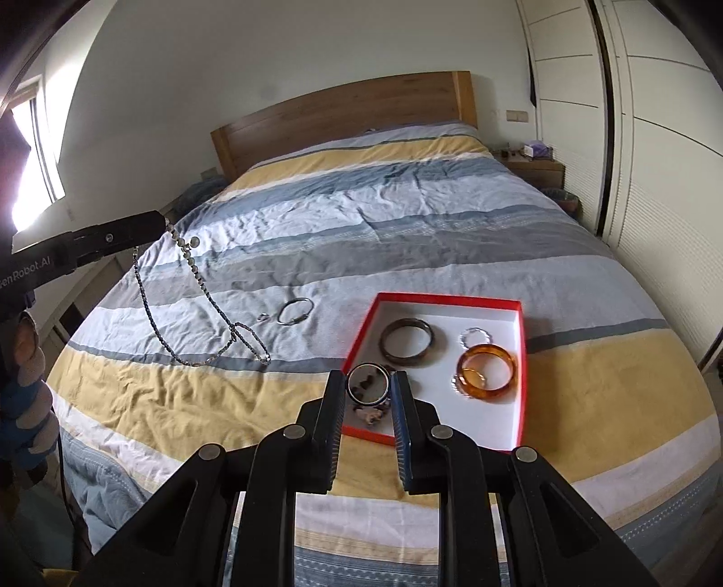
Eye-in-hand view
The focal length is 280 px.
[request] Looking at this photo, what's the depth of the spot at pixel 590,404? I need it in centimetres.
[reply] I'd estimate 22.8 cm.
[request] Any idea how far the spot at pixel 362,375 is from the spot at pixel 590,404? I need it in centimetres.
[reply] About 28.6 cm, straight-line.
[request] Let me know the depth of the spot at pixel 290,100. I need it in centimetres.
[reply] The spot at pixel 290,100 sits about 142.6 cm away.
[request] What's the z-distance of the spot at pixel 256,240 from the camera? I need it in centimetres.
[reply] Somewhere near 77.1 cm.
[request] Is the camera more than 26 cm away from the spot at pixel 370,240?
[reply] yes
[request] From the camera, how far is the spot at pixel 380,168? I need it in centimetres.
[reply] It's 113.2 cm away.
